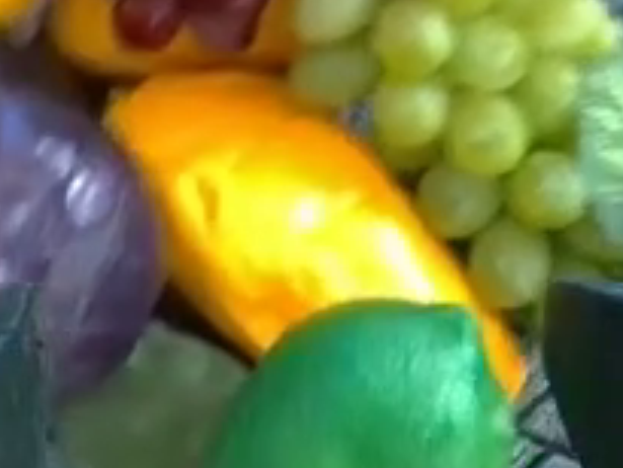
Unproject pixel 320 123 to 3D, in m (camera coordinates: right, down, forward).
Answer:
(0.002, -0.026, 0.231)

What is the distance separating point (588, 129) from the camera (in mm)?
218

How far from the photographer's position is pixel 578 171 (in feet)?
0.714

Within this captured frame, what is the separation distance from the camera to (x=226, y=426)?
0.189m

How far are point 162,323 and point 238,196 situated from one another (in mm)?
36

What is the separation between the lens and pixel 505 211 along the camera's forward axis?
0.231 m

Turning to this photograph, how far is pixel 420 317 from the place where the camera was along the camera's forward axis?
18.6 centimetres

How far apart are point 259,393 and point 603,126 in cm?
9.6

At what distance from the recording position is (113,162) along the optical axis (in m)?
0.193

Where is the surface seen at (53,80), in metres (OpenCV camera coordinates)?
(-0.065, -0.038, 0.239)

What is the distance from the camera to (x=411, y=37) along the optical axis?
0.200 metres

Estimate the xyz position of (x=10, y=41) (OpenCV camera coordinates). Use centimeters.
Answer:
(-7.4, -4.7, 23.4)

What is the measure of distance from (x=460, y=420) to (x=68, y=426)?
93 millimetres

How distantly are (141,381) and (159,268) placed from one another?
0.035m

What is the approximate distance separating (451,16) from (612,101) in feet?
0.147

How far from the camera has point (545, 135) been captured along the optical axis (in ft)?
0.720

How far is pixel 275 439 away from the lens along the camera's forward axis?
0.179 meters

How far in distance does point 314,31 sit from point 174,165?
1.79 inches
